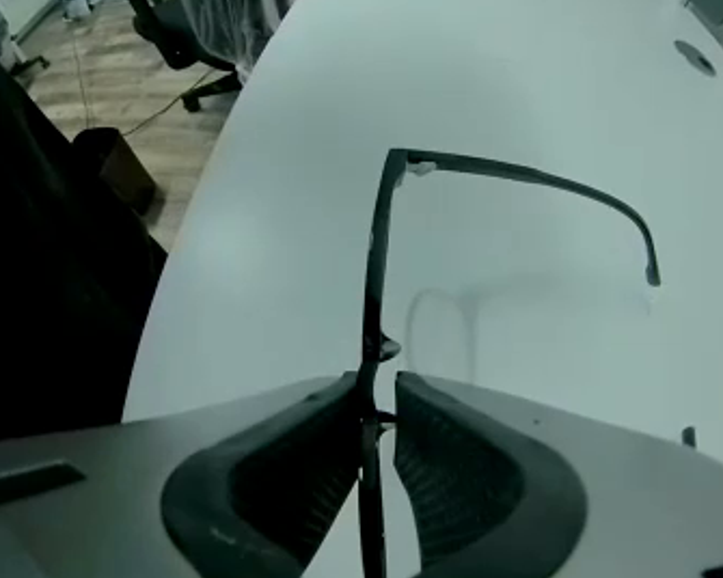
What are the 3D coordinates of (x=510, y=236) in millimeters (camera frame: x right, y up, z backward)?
(84, 27, -170)

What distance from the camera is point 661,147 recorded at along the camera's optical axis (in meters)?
0.183

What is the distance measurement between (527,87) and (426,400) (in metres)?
0.238

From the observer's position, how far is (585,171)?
0.588ft

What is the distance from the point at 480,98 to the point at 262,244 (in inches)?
7.12

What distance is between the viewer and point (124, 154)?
813 millimetres

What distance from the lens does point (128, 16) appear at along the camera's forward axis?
138.2cm

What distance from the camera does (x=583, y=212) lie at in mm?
172

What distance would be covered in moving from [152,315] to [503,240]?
0.199 meters

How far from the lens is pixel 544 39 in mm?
216

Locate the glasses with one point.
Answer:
[376, 257]

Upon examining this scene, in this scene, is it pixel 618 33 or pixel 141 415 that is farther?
pixel 618 33

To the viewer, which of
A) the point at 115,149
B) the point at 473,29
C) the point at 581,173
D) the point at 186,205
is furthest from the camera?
the point at 186,205

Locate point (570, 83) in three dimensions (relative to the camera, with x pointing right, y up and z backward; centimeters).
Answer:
(17.5, 16.2, -20.1)

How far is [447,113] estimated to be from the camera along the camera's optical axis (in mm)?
193

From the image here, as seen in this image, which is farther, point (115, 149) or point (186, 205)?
point (186, 205)

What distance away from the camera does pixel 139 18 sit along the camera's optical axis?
21.14 inches

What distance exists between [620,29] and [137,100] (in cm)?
174.0
